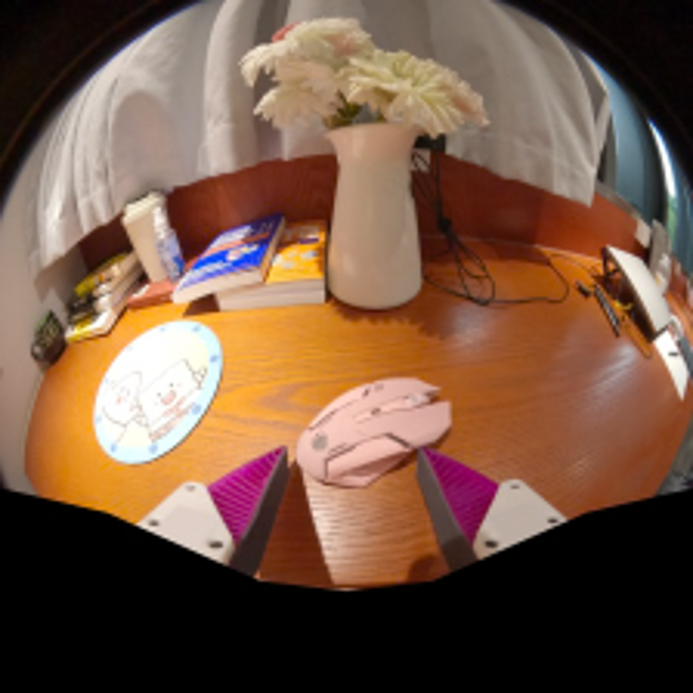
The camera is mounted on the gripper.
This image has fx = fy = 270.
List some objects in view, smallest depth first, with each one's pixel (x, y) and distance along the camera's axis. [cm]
1. pink computer mouse: [366, 431]; 17.7 cm
2. round cartoon mouse pad: [159, 388]; 25.5 cm
3. white vase: [375, 242]; 27.8 cm
4. blue book: [242, 255]; 34.2 cm
5. yellow book: [298, 267]; 34.4 cm

